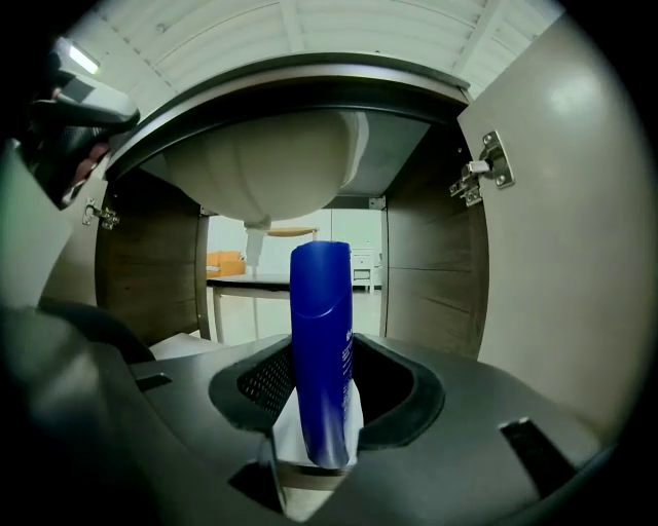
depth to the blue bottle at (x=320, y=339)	2.9 inches
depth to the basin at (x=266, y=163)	8.4 inches
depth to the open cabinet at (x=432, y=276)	9.7 inches
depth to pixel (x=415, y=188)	11.5 inches
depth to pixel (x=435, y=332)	8.8 inches
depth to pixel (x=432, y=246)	9.8 inches
